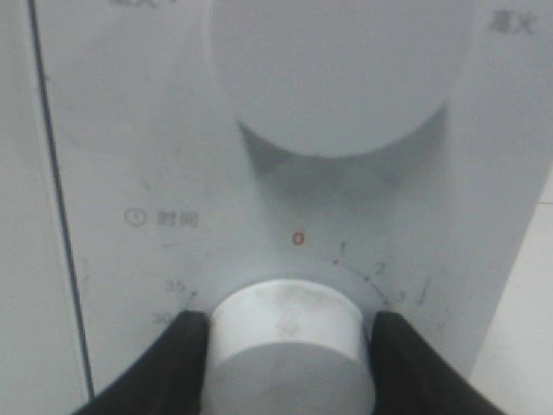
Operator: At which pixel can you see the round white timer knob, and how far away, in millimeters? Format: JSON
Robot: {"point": [286, 360], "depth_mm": 106}
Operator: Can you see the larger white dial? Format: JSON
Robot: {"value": true}
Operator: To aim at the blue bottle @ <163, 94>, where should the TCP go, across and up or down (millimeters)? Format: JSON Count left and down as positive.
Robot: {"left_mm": null, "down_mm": null}
